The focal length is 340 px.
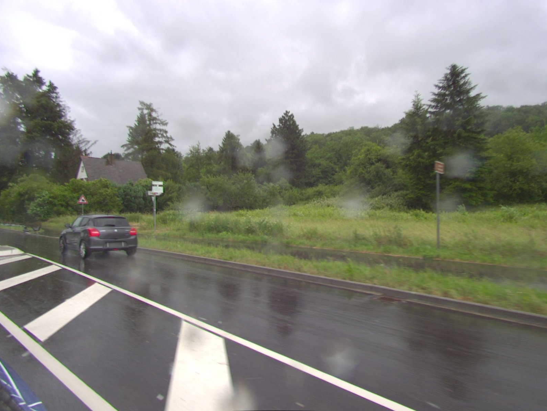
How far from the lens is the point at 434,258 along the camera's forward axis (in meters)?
10.1

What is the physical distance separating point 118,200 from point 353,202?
2971 centimetres

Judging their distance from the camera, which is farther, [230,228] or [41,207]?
[41,207]

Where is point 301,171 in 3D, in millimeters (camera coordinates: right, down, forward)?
(6365, -7595, 78217)

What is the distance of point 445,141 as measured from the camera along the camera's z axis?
1559 inches

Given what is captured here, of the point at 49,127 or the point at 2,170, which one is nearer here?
the point at 2,170

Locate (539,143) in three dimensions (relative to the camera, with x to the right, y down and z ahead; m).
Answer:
(37.05, -8.40, 46.94)

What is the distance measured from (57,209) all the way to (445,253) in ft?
126

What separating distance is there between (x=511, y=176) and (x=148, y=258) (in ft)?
155

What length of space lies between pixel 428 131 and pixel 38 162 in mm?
59895

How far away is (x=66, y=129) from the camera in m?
51.3

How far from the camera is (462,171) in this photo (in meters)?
38.6

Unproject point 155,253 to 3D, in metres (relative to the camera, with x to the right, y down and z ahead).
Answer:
(-4.57, 1.81, 13.25)

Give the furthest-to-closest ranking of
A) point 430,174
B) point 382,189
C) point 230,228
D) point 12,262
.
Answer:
point 382,189 > point 430,174 > point 230,228 > point 12,262

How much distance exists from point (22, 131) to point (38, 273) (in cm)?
5133

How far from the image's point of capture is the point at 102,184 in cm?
4094

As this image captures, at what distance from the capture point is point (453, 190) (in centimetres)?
3759

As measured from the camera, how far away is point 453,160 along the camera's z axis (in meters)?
38.2

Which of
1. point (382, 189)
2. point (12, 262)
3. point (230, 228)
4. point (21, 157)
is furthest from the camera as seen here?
point (21, 157)

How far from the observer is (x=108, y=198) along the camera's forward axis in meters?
39.8

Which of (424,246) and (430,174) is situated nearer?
(424,246)

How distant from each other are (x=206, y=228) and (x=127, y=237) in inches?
346

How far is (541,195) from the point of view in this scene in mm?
41453
